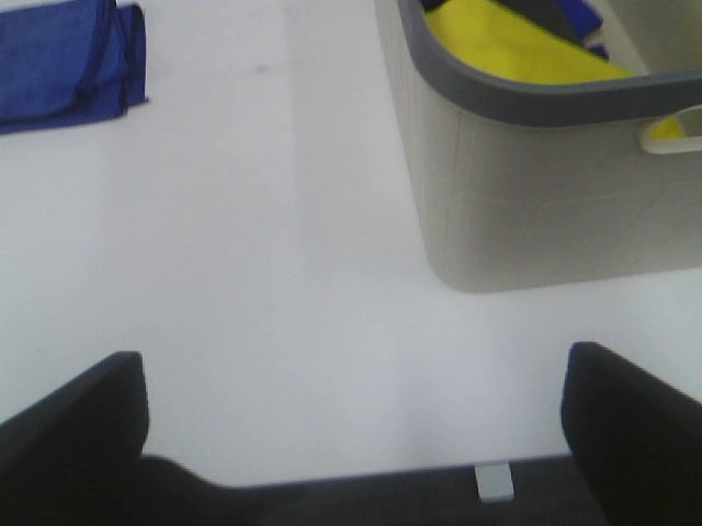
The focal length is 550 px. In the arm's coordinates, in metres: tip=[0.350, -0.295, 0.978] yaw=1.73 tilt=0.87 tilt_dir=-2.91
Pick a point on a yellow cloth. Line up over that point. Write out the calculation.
Yellow cloth: at (484, 33)
Spot straight below the gripper: (374, 489)
Error right in the image ≈ 0.092 m
Error up in the image ≈ 0.309 m
Image right, in the arm's axes = (cos(yaw), sin(yaw)) = (cos(1.73), sin(1.73)) = (-0.159, 0.987)
Image up, in the arm's axes = (-sin(yaw), cos(yaw)) = (-0.987, -0.159)
Move = error right * image right + error up * image up = 0.092 * (-0.159, 0.987) + 0.309 * (-0.987, -0.159) = (-0.320, 0.042) m
Target = tip + move = (0.350, -0.295) + (-0.320, 0.042) = (0.030, -0.253) m
Distance to move = sqrt((-0.320)^2 + 0.042^2) = 0.323 m
Lined up to begin with (within 0.02 m)? 0.323 >= 0.02, so no
